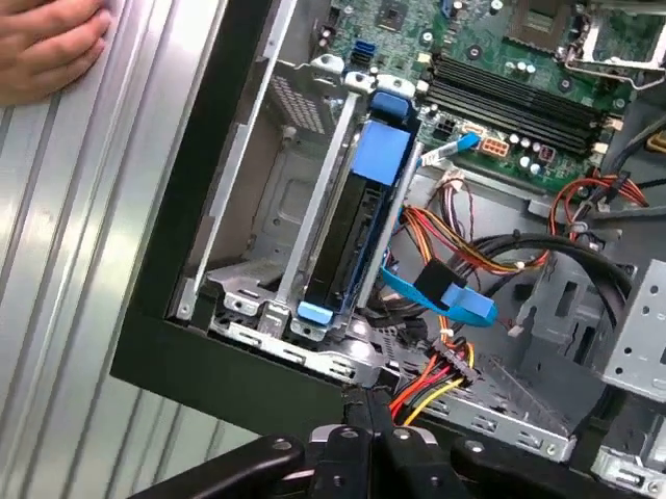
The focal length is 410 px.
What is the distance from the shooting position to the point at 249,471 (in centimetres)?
9.4

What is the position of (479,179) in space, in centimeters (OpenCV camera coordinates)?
(12.1, -6.2, 33.8)

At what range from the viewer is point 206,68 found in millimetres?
182

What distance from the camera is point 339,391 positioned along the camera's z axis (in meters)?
0.188

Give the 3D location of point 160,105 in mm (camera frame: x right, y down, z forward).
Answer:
(-152, -131, 360)

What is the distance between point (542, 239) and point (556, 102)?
118mm

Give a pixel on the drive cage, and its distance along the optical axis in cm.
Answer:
(309, 213), 20.3 cm

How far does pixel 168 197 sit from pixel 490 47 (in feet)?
0.913

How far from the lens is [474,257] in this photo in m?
0.278

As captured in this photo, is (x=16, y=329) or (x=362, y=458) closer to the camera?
(x=362, y=458)

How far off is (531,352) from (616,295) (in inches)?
4.50

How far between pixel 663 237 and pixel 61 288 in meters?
0.460

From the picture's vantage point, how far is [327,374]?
193 mm

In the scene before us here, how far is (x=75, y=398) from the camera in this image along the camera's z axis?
37.8cm

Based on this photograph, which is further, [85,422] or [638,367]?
[85,422]

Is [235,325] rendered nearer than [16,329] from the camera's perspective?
Yes

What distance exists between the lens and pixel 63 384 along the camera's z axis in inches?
14.86

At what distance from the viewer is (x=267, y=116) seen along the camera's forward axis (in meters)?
0.284
